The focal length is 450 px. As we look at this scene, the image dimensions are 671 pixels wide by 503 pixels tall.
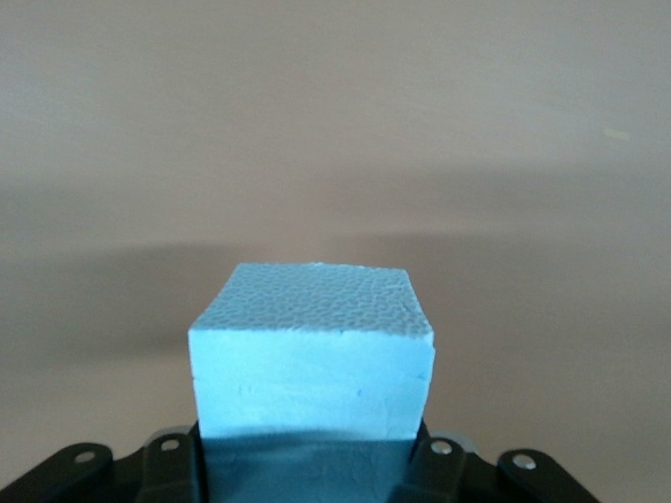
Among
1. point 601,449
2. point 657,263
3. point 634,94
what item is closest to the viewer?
point 634,94

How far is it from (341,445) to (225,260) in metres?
0.194

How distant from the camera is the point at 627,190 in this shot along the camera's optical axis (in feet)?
1.031

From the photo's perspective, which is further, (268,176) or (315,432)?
(268,176)

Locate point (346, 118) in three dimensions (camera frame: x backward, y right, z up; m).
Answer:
(-0.277, 0.007, 0.082)

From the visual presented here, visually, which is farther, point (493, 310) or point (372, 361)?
point (493, 310)

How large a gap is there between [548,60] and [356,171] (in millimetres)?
146

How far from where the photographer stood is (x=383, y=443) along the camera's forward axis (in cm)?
11.1

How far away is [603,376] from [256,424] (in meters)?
0.336

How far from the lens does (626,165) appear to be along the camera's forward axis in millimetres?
310

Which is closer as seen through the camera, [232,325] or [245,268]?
[232,325]

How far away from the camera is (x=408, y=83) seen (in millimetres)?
278

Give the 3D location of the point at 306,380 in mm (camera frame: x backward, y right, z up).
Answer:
(-104, -7, -30)

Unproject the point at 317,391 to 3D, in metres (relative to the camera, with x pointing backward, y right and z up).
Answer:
(-0.105, -0.004, -0.033)

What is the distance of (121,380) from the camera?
29.3 cm

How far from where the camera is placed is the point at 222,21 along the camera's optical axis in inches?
10.10

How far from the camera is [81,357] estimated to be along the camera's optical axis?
0.286 meters

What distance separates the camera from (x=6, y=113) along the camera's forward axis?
252 mm

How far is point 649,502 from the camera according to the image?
37.9 cm

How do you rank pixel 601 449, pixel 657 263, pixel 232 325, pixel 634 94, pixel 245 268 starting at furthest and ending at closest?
pixel 601 449, pixel 657 263, pixel 634 94, pixel 245 268, pixel 232 325

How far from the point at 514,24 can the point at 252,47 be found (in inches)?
6.49
